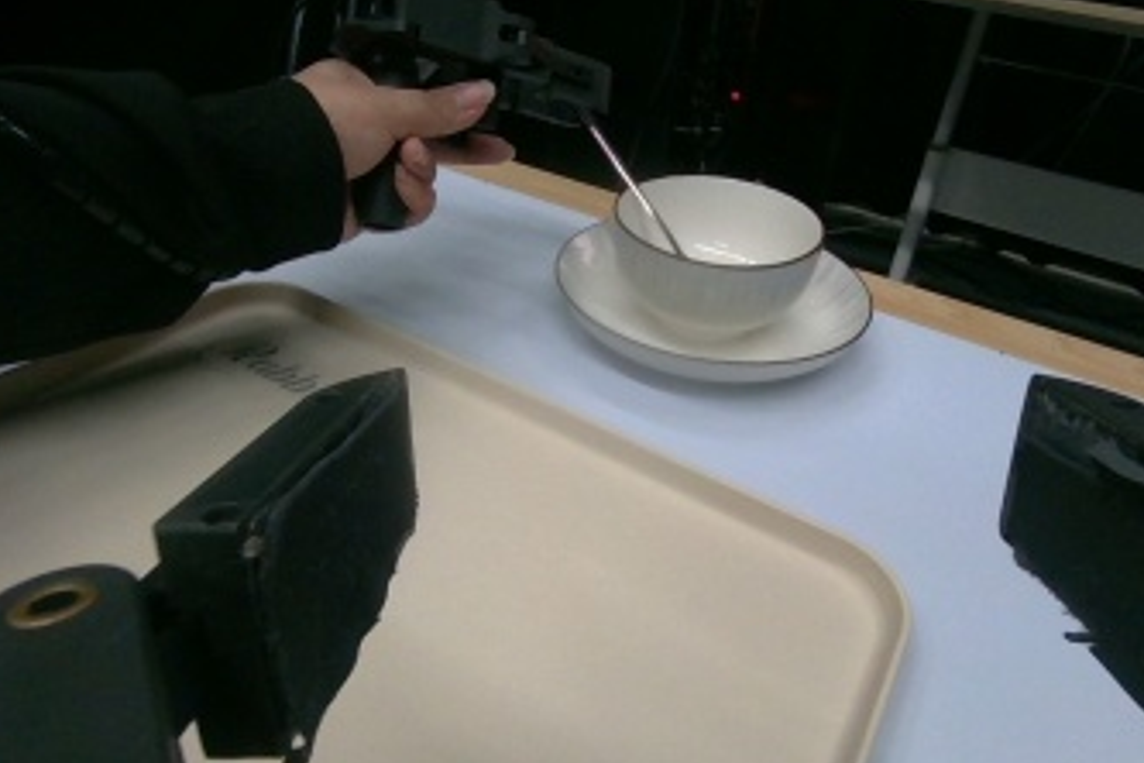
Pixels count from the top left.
Q1. How wide do my fingers need to spread to hold the bowl? Give it in cm. Just the number.
A1. 10.2

Q2. How far off is the bowl from whoever took this picture? Give it in cm. Just the number.
A2. 36.3

Q3. What depth does the camera see the spoon at? Give it in cm. Just the number.
A3. 41.1

